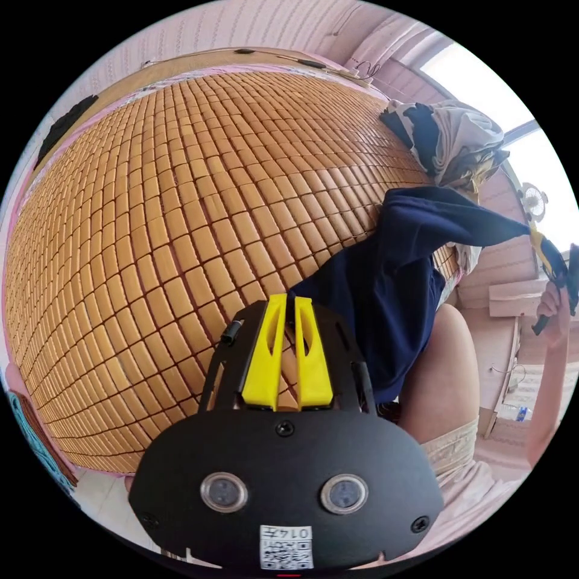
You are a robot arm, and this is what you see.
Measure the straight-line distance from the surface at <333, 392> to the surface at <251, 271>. 11.7 centimeters
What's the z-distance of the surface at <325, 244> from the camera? 17.2 centimeters
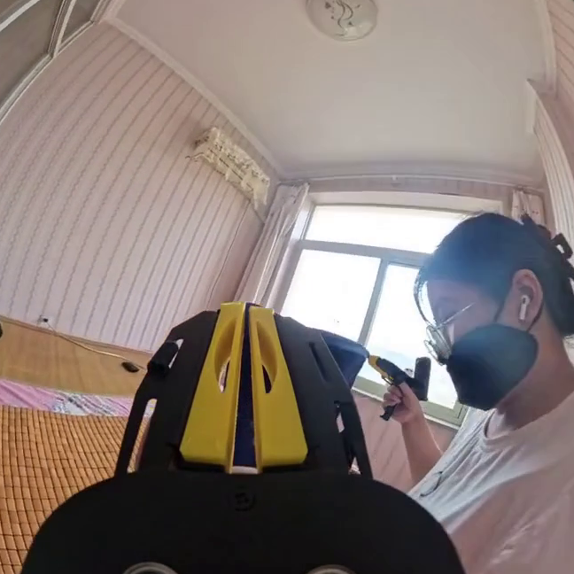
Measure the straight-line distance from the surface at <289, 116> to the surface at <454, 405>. 257.2 centimeters
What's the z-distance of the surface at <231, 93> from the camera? 174.0 centimeters
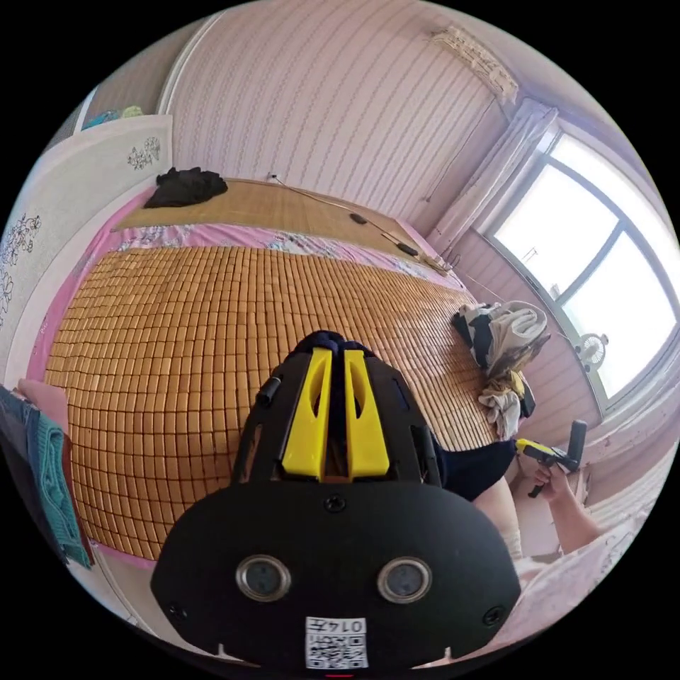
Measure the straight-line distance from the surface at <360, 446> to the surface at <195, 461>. 29.4 centimeters
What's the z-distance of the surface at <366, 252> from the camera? 79.4 centimeters
